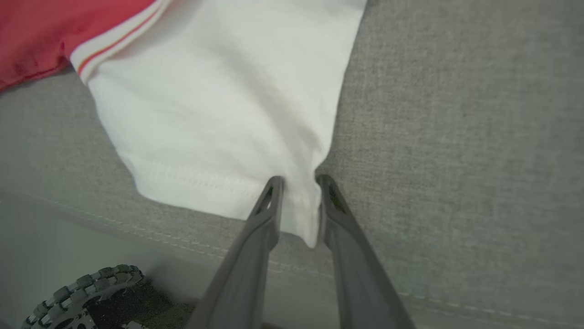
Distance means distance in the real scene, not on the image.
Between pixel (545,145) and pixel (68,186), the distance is 24.2 cm.
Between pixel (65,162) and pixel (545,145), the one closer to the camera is pixel (545,145).
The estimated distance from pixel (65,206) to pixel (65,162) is 3.0 cm.
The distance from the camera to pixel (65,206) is 14.4 cm.
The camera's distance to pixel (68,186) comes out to 14.1 cm.
